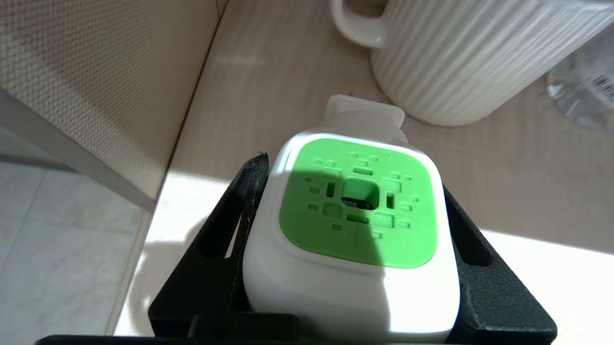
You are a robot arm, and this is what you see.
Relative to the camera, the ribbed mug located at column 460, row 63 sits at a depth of 14.7 cm.
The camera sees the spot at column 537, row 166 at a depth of 20.0 cm.
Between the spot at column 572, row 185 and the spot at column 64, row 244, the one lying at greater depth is the spot at column 64, row 244.
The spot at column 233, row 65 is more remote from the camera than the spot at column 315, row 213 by 11.7 cm.
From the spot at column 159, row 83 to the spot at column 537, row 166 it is 22.7 cm.
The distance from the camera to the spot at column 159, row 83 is 14.3 cm.
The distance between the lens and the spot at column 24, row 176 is 91.0 cm.
